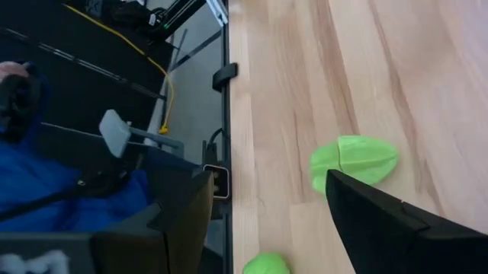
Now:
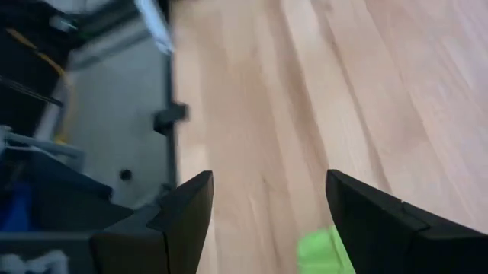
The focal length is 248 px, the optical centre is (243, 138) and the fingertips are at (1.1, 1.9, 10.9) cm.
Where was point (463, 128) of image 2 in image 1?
out of view
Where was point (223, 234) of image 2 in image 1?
[260, 163]
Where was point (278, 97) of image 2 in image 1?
[310, 41]
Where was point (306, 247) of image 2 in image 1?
[318, 157]
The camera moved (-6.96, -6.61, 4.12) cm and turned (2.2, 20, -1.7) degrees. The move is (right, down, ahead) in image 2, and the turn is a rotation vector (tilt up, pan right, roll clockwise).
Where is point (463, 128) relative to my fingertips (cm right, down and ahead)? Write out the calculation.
Same point in image 1: out of view, so can't triangulate
Estimated depth ≈ 22.1 cm
Right of the camera ≈ 19.9 cm
Down from the camera ≈ -1.0 cm
From the fingertips = (right, down, depth) - fingertips = (19.9, -1.0, 22.1) - (1.1, 1.9, 10.9) = (18.8, -2.9, 11.2) cm
Between the fingers? no
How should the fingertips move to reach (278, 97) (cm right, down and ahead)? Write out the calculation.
Same point in image 1: (310, 41)
Lens distortion: small
With the camera's turn undone = (310, 41) rotated by (-2.2, -20, 1.7) degrees = (224, 56)
Shift in x = 224 - 278 = -54 px
Pixels from centre = 224 - 243 = -19 px
Depth = (focal length * move right - pixels from centre * move ahead) / shift = (248 * (-6.96) - (-19) * 4.12) / (-54) = (-1726.08 - (-78.28)) / (-54) = -1647.8 / (-54) = 30.5 cm
Right of the camera = (x - centre x) * depth / focal length = (278 - 243) * 30.5 / 248 = 4.3 cm
Down from the camera = (y - centre y) * depth / focal length = (97 - 138) * 30.5 / 248 = -5.0 cm
From the fingertips = (right, down, depth) - fingertips = (4.3, -5.0, 30.5) - (1.1, 1.9, 10.9) = (3.2, -6.9, 19.6) cm
Between the fingers? no
